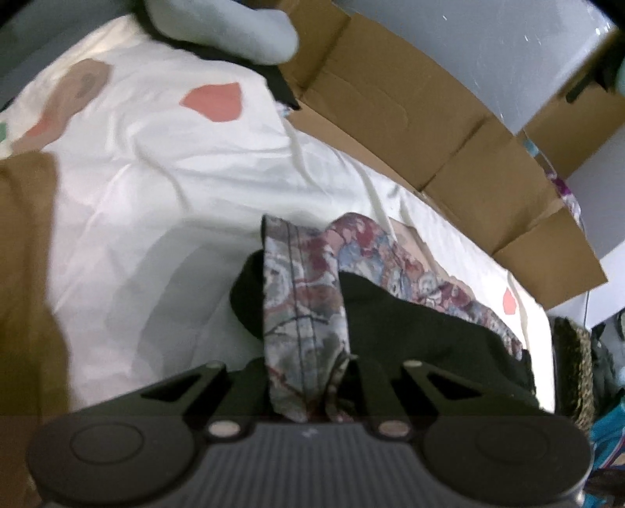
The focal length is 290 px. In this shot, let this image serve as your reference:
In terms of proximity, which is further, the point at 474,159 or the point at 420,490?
the point at 474,159

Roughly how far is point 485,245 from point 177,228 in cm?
51.8

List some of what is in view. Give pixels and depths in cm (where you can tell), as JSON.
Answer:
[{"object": "white printed sheet", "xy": [175, 187], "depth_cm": 22.6}, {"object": "grey cushion", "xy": [234, 27]}]

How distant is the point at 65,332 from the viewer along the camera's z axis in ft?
0.48

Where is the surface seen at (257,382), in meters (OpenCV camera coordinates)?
(-0.016, 0.034, 0.083)

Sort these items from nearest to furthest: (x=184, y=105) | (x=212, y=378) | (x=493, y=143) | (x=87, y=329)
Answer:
(x=212, y=378) < (x=87, y=329) < (x=184, y=105) < (x=493, y=143)

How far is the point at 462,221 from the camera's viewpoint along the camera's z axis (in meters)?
0.48

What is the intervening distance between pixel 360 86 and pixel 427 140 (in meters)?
0.14

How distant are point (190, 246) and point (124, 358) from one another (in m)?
0.10

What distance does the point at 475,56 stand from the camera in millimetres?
314

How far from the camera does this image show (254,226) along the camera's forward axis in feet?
0.80

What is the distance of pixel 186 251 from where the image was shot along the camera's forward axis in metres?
0.21

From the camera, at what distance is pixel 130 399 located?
63 mm

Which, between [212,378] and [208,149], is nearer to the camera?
[212,378]

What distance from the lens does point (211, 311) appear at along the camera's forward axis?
0.20 m

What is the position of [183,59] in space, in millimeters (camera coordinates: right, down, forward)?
(-140, -233, 238)

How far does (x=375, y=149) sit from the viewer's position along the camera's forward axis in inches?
17.87

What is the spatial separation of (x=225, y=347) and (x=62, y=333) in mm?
123
